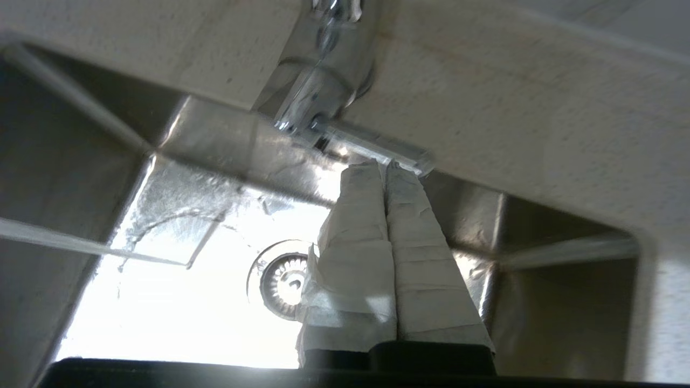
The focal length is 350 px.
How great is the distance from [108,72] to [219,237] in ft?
0.727

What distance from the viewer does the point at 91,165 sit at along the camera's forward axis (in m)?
0.372

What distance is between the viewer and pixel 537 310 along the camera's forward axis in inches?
13.62

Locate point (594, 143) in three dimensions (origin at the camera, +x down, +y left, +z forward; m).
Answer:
(-0.039, -0.183, 0.254)

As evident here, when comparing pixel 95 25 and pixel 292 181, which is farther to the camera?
pixel 292 181

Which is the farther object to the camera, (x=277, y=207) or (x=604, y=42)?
(x=277, y=207)

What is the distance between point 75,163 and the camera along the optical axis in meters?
0.353

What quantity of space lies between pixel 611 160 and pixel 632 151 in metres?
0.017

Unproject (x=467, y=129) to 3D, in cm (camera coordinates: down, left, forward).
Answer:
(-4.9, -9.0, 25.6)

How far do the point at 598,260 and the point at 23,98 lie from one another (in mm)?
493

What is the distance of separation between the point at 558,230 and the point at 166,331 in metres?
0.439

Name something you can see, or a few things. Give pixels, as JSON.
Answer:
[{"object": "lever", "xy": [377, 148]}]

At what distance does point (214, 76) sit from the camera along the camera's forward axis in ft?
0.844

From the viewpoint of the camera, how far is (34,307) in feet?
1.209

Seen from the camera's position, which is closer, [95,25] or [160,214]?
[95,25]

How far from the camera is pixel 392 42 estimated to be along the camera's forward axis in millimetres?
264

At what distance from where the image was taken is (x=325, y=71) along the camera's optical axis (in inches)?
7.24

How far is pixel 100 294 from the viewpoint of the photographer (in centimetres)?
41.7
